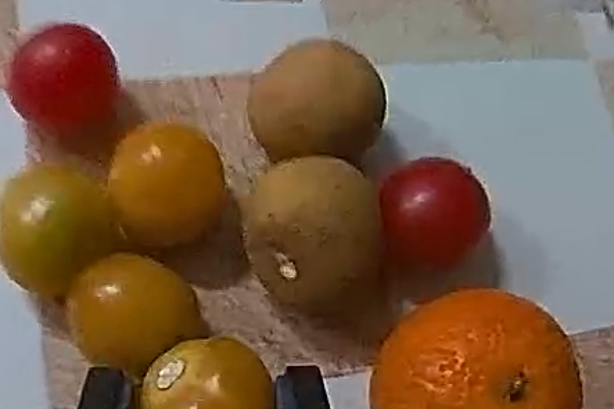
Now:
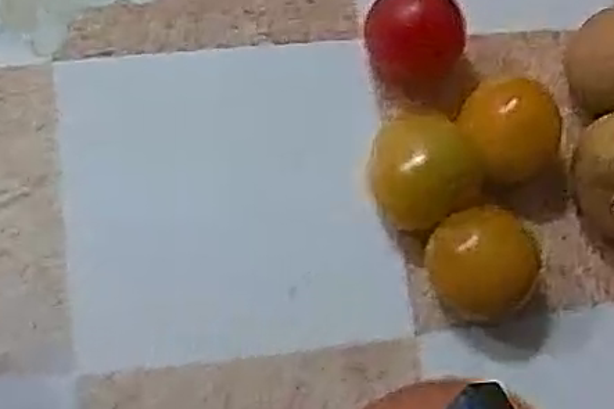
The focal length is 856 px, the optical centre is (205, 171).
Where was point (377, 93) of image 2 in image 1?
[31, 144]
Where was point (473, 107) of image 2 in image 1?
[120, 157]
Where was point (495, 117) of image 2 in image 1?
[137, 167]
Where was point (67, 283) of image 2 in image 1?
out of view
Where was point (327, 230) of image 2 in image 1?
out of view
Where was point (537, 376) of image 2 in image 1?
out of view
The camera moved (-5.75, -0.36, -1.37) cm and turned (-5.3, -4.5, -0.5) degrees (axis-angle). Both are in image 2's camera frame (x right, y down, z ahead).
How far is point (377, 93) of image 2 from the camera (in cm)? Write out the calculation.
Same point in image 1: (31, 144)
Lens distortion: small
Corrected for the turn = (31, 144) rotated by (5.3, 4.5, 0.5) degrees = (100, 64)
Parallax in x = 100 − 377 = -277 px
Pixels from centre = 100 − 205 = -105 px
Depth = (focal length × move right − pixels from centre × move ahead) ÷ parallax = (856 × (-5.75) − (-105) × (-1.37)) ÷ (-277) = (-4922 − 143.85) ÷ (-277) = -5065.85 ÷ (-277) = 18.3 cm
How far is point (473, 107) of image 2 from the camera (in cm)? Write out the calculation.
Same point in image 1: (120, 157)
Lens distortion: too large to triangulate
Depth by eye ≈ 16.4 cm
